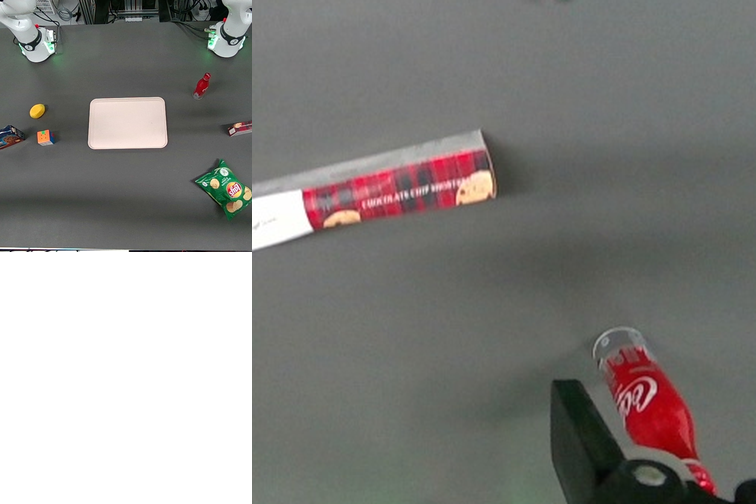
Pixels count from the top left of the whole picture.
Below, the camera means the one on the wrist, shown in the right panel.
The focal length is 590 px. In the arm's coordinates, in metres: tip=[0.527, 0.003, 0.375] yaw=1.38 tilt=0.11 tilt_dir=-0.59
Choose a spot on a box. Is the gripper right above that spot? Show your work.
Box: pixel (345, 194)
Spot straight below the gripper: (417, 156)
Gap right in the picture: about -0.053 m
Gap up in the picture: about -0.026 m
Picture right, in the arm's axes = (cos(yaw), sin(yaw)) = (cos(1.38), sin(1.38)) = (0.190, 0.982)
Picture up, in the arm's axes = (-sin(yaw), cos(yaw)) = (-0.982, 0.190)
Move = gap right * picture right + gap up * picture up = -0.053 * (0.190, 0.982) + (-0.026) * (-0.982, 0.190) = (0.015, -0.057) m
Goal = tip + move = (0.527, 0.003) + (0.015, -0.057) = (0.542, -0.054) m
Length of the move = sqrt(0.015^2 + (-0.057)^2) = 0.059 m
Lined up (within 0.02 m)? 0.059 >= 0.02, so no
